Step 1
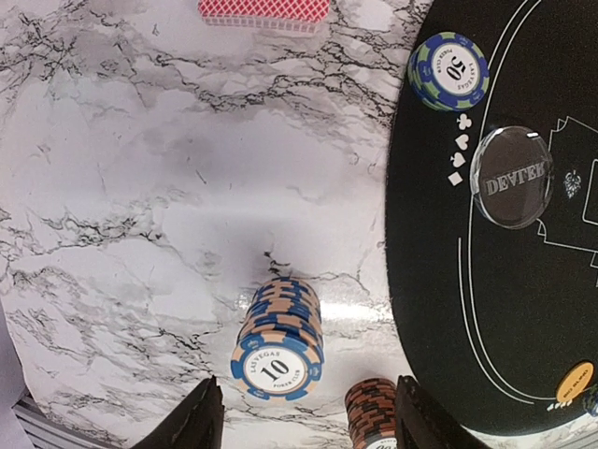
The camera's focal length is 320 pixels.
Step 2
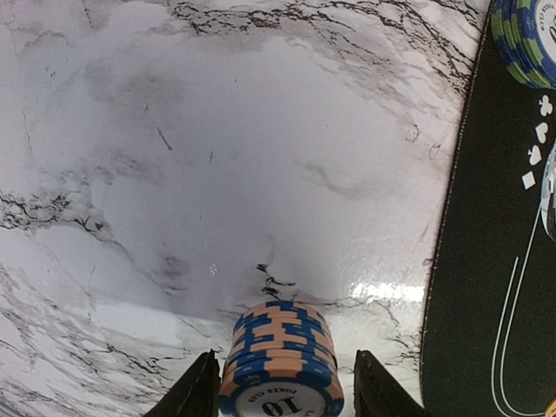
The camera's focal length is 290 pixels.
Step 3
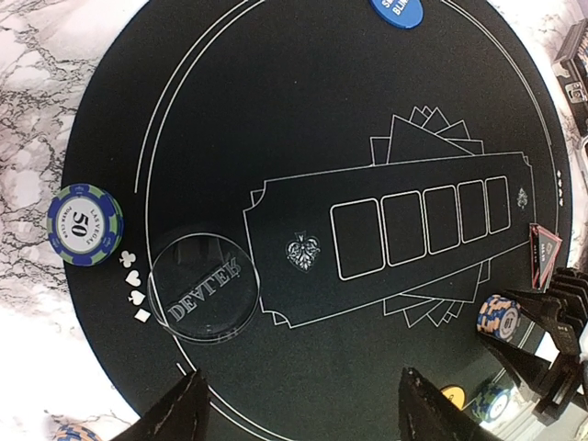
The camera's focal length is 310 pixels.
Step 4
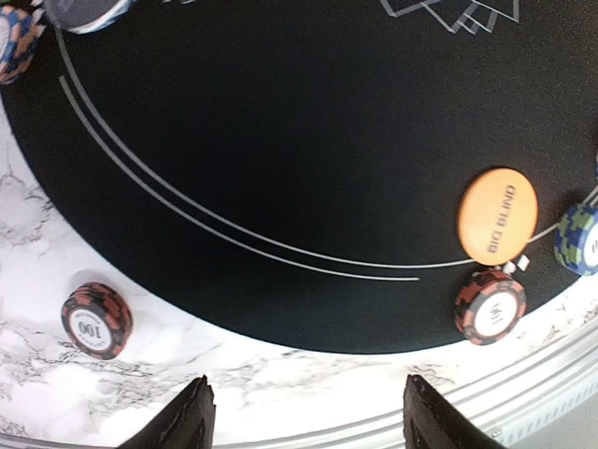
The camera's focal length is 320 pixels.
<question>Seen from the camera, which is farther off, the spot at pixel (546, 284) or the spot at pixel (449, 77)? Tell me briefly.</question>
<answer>Farther: the spot at pixel (546, 284)</answer>
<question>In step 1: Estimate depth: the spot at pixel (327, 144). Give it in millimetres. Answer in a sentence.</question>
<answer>That's 159 millimetres.</answer>
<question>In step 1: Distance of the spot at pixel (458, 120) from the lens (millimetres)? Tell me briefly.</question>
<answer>Roughly 153 millimetres from the viewpoint.</answer>
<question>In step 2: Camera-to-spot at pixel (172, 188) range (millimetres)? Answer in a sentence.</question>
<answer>It's 94 millimetres away.</answer>
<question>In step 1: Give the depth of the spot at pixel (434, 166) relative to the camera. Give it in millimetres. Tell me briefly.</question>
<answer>Depth: 159 millimetres.</answer>
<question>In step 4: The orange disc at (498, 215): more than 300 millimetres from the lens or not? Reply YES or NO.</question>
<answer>NO.</answer>
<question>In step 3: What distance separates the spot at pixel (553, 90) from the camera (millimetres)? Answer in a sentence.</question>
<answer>Its depth is about 265 millimetres.</answer>
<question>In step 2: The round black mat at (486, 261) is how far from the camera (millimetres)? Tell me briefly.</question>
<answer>Maybe 101 millimetres.</answer>
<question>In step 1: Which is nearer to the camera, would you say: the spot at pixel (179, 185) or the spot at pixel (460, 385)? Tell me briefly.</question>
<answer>Looks like the spot at pixel (179, 185).</answer>
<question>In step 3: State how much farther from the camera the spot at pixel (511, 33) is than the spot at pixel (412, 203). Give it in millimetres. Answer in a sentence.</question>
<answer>The spot at pixel (511, 33) is farther by 35 millimetres.</answer>
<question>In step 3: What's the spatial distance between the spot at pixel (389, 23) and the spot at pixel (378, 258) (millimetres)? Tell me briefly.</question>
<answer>Around 169 millimetres, point to point.</answer>
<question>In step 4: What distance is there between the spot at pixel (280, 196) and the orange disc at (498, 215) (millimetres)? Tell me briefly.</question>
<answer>Looks like 104 millimetres.</answer>
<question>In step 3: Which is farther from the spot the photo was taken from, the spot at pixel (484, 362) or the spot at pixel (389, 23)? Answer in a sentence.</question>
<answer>I'd go with the spot at pixel (484, 362).</answer>
